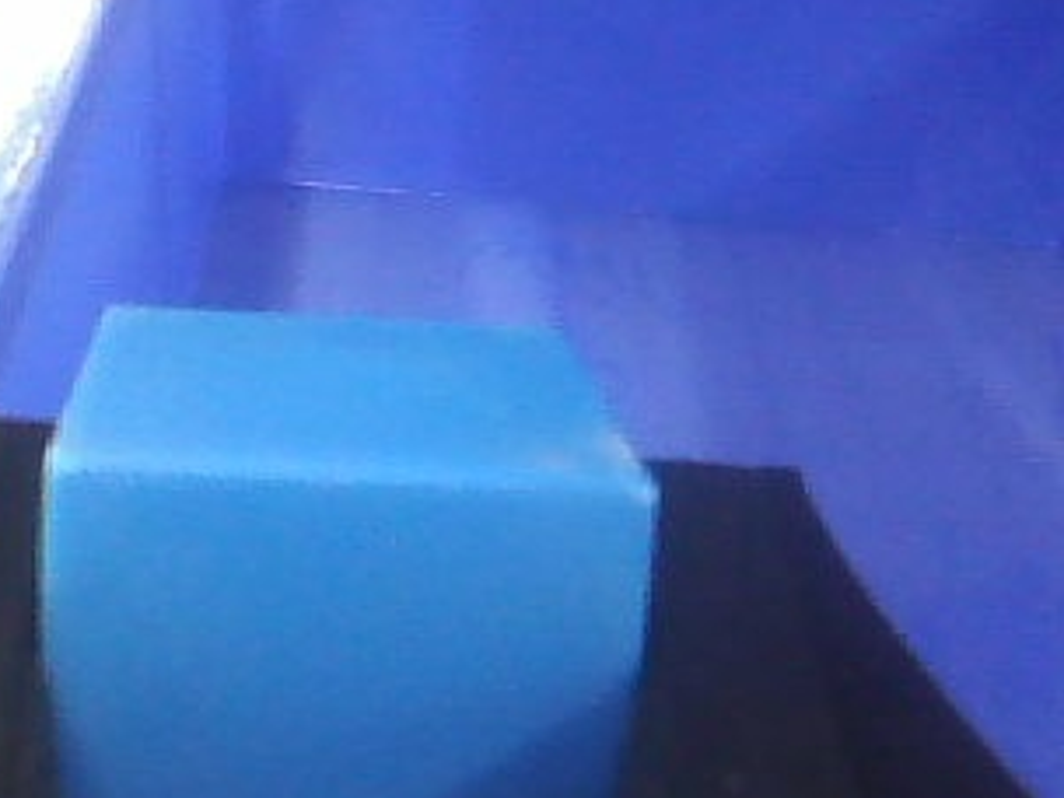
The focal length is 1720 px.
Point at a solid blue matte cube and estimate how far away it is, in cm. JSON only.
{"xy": [351, 547], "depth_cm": 9.3}
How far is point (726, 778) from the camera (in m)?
0.08
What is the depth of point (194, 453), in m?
0.09
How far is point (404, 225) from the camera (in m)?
0.62
